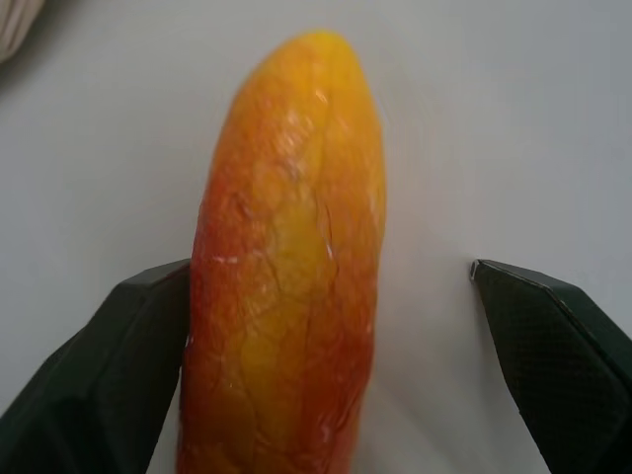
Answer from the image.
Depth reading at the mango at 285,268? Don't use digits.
Three inches.
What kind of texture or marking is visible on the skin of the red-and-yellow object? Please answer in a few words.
Fine, vein-like creases
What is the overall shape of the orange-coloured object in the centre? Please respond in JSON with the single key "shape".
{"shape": "elongated with a rounded end"}
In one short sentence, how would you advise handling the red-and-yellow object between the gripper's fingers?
It should be held from both sides with gentle, even pressure to avoid damaging its surface.
